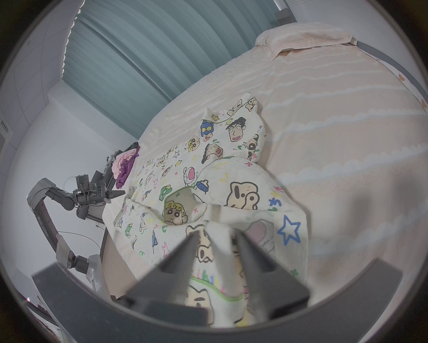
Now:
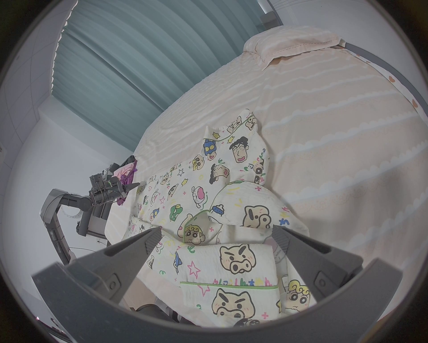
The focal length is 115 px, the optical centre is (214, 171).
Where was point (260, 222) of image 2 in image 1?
[246, 202]
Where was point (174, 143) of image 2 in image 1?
[175, 129]
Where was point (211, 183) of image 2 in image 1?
[203, 162]
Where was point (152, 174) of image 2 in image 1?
[150, 157]
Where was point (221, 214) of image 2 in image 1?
[205, 192]
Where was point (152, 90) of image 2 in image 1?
[162, 79]
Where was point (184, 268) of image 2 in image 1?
[159, 249]
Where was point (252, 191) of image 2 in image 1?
[241, 166]
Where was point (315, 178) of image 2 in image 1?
[317, 159]
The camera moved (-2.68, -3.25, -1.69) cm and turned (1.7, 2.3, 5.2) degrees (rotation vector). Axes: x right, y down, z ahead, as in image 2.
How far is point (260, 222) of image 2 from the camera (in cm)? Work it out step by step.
In image 1: (246, 202)
Lens distortion: too large to triangulate
Estimated depth ≈ 13.4 cm
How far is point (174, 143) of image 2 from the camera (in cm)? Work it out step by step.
In image 1: (175, 129)
Lens distortion: small
Without the rotation = (175, 129) rotated by (-1.7, -2.3, -5.2) degrees = (167, 136)
Parallax in x = 167 - 174 = -7 px, too small to triangulate
Estimated depth ≈ 49.0 cm
